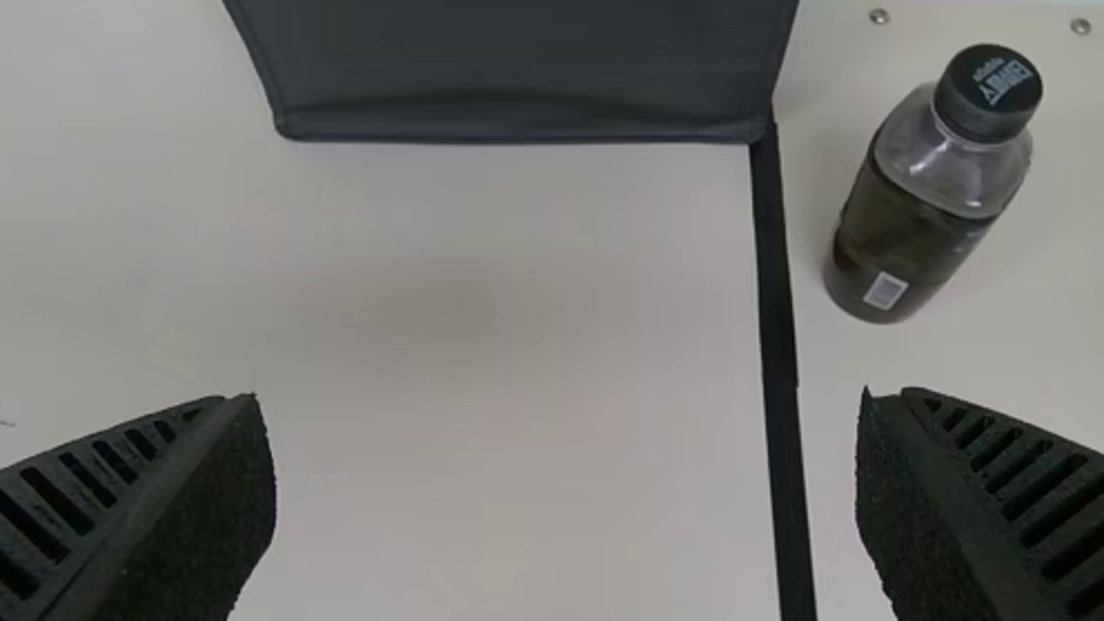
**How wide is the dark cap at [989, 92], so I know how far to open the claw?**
Approximately 3.8 cm.

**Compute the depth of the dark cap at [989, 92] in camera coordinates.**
Approximately 35.0 cm.

